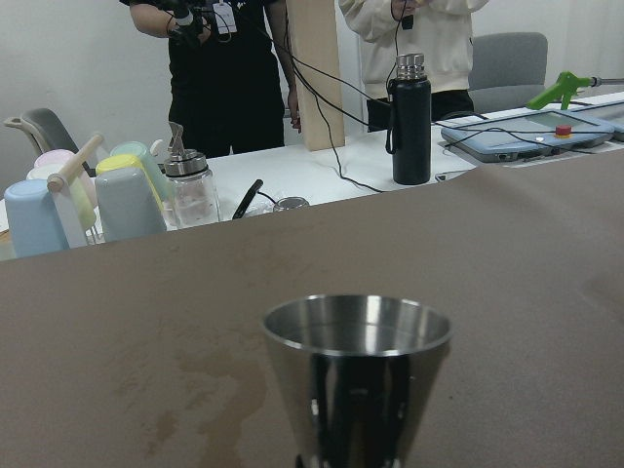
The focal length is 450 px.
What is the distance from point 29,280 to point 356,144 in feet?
2.798

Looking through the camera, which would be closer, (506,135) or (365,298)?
(365,298)

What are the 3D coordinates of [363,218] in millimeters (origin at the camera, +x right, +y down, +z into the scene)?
(55, -19, 488)

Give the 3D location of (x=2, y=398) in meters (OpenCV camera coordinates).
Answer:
(-0.205, 0.107, 0.297)

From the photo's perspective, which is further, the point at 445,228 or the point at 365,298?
the point at 445,228

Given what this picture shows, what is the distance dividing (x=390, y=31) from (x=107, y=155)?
994 mm

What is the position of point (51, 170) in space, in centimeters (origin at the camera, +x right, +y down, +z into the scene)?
(-34.0, -8.7, 58.9)

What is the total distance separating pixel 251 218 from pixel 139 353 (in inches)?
8.97

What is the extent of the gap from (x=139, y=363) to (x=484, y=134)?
35.23 inches

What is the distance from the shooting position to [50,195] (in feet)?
1.702

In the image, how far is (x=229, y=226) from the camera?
1.663 ft

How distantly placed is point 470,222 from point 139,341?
322mm

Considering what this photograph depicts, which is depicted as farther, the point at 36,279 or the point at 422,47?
the point at 422,47

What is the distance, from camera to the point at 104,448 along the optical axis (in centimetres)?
25.2

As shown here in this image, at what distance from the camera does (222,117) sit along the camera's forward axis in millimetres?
1481

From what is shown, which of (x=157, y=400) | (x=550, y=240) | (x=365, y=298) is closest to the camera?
(x=365, y=298)

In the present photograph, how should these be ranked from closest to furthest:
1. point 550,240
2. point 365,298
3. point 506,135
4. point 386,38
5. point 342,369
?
1. point 342,369
2. point 365,298
3. point 550,240
4. point 506,135
5. point 386,38

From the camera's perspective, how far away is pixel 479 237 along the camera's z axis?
0.425 m

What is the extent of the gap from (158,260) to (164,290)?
0.061 meters

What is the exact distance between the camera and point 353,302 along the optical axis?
242 mm

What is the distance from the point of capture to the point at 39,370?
1.045 feet

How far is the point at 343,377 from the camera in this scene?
6.86 inches

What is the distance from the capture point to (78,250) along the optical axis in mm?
492
